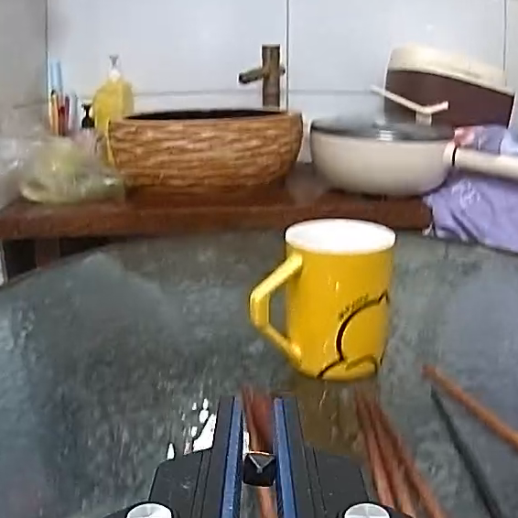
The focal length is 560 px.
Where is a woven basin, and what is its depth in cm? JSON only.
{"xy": [162, 150], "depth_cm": 95.6}
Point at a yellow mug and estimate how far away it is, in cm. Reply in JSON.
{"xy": [335, 270], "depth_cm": 40.2}
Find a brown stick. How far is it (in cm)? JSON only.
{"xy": [437, 377], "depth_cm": 42.4}
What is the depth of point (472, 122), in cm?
115.9
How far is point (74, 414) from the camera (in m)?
0.38
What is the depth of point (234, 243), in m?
0.77
